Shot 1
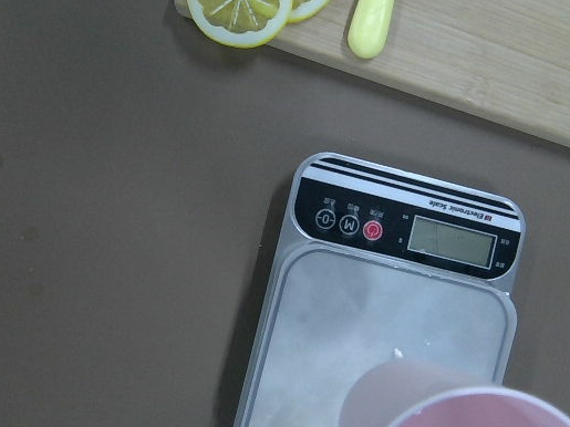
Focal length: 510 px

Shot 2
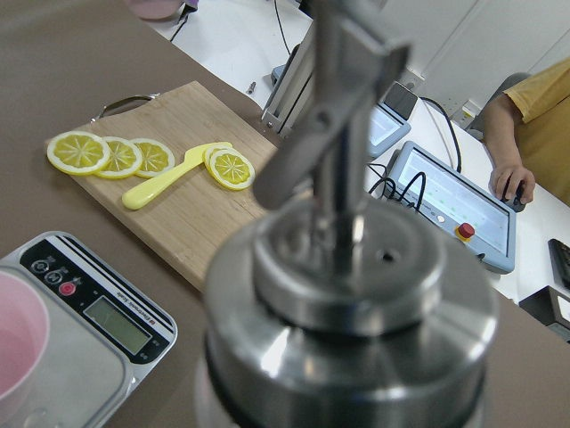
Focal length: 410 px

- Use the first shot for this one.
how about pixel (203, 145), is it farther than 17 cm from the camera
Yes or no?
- Yes
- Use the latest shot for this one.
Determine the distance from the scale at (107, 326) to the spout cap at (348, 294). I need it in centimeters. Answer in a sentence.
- The scale at (107, 326) and the spout cap at (348, 294) sit about 28.3 cm from each other.
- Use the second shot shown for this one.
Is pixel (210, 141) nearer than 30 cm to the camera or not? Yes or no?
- No
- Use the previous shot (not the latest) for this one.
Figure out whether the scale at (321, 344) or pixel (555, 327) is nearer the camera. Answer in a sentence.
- Pixel (555, 327) and the scale at (321, 344) differ in depth, and the closer of them is the scale at (321, 344).
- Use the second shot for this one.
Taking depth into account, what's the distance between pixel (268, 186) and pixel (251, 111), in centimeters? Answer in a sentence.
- Measured in 3D, the distance from pixel (268, 186) to pixel (251, 111) is 51.1 cm.
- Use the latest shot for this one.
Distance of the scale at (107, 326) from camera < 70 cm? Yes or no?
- Yes
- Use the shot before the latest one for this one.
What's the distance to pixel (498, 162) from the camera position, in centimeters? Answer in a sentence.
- Pixel (498, 162) lies at roughly 33.0 cm from the camera.
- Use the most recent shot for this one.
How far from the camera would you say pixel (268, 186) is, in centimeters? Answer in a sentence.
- By my estimate, pixel (268, 186) is 12.1 cm from the camera.
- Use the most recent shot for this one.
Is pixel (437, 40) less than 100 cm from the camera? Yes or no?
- No
